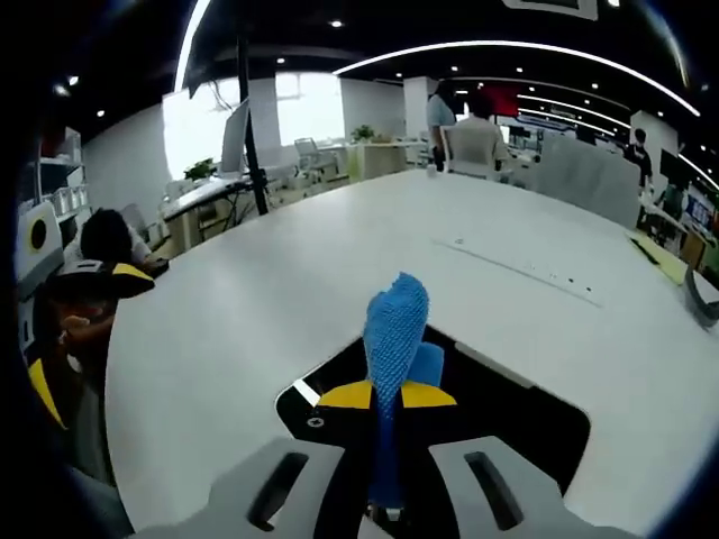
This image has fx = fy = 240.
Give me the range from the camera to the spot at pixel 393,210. 518 mm
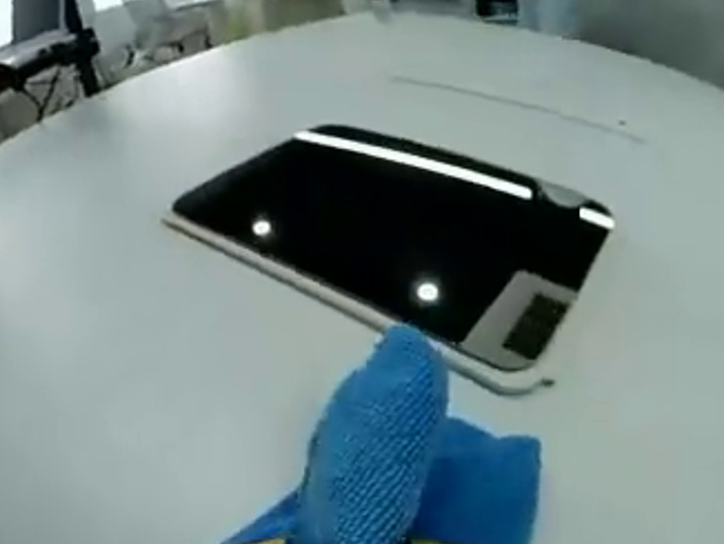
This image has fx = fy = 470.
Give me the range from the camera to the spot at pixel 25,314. 210 mm
